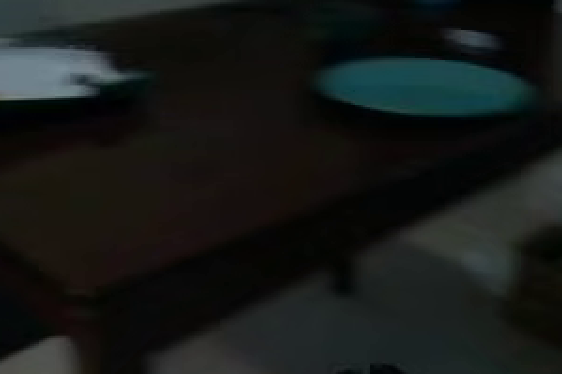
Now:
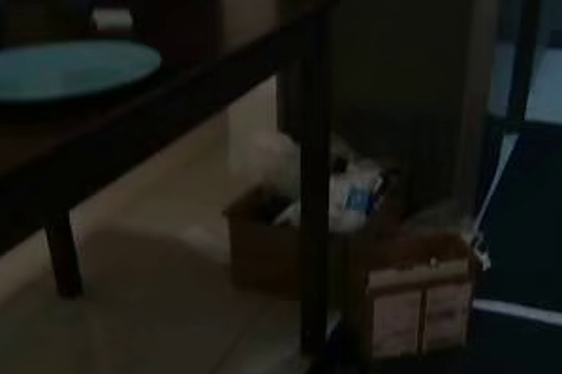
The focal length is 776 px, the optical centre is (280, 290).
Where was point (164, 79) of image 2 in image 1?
[530, 113]
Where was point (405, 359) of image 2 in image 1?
out of view
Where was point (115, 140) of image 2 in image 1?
[475, 169]
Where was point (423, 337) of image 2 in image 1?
out of view
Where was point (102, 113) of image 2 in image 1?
[470, 140]
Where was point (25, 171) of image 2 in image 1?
[395, 189]
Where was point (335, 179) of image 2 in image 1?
out of view
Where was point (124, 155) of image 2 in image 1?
[478, 184]
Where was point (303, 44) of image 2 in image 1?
out of view
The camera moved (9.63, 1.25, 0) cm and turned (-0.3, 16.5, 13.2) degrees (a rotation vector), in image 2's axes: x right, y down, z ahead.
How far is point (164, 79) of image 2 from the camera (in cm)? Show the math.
Same point in image 1: (530, 113)
Lens distortion: small
With the camera's turn undone = (530, 113) rotated by (0.3, -16.5, -13.2) degrees = (256, 91)
Parallax in x = 256 - 164 = 92 px
Pixels from centre = 256 - 280 = -24 px
Depth = (focal length * move right - pixels from centre * move ahead) / parallax = (776 * 9.63 - (-24) * 0) / 92 = (7472.88 - 0) / 92 = 7472.88 / 92 = 81.2 cm
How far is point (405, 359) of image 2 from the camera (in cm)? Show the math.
Same point in image 1: out of view, so can't triangulate
Depth by eye ~ 146.8 cm
